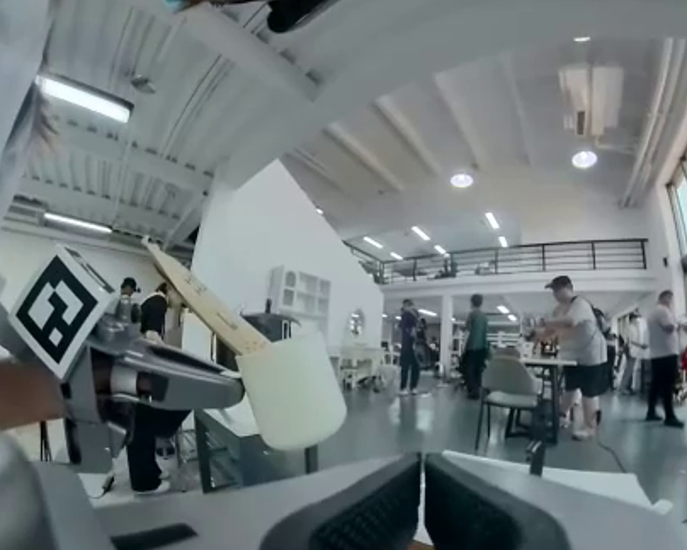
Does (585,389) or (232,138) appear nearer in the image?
(585,389)

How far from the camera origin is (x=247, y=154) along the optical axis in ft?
8.362

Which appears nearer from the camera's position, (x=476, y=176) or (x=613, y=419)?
(x=613, y=419)

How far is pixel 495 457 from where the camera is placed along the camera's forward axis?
4.398ft

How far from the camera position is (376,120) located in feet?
21.872

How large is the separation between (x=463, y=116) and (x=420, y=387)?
649.4 centimetres

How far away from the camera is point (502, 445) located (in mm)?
1530

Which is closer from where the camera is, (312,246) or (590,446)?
(590,446)

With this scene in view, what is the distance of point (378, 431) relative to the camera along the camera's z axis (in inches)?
83.40

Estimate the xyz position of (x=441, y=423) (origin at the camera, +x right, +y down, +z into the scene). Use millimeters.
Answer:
(982, 1589, 2303)

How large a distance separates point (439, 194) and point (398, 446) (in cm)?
788.0

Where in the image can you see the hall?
[609,341]

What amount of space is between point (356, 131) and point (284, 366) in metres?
8.070

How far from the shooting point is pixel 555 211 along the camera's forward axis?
17.921 feet

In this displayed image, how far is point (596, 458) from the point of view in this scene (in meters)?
0.948

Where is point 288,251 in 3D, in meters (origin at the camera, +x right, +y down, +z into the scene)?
(-0.885, -0.385, 4.321)

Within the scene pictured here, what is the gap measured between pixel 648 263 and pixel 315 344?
7.871 meters

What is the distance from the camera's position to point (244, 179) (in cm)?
277.1
